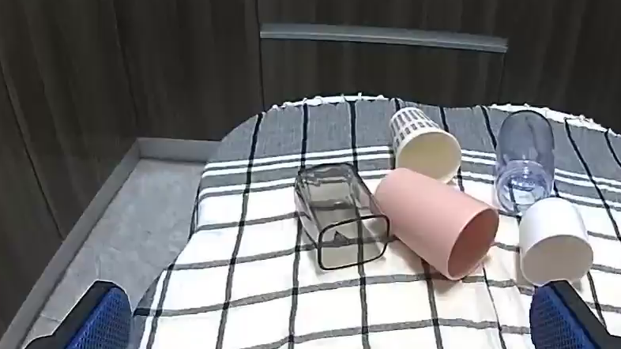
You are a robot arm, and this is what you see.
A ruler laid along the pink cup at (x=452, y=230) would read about 120 mm.
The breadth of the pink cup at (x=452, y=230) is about 67 mm.
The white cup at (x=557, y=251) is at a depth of 386 mm.
